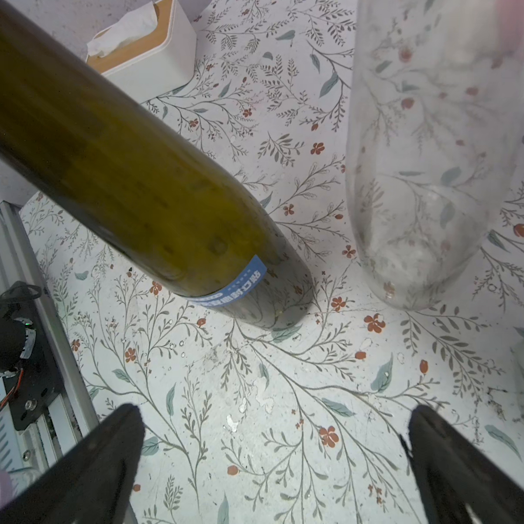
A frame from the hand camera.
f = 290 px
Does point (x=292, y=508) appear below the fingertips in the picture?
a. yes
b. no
a
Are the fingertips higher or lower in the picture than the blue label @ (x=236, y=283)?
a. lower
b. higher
a
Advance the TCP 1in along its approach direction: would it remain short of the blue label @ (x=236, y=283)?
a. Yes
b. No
a
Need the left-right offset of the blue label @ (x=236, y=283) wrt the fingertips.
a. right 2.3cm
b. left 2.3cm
b
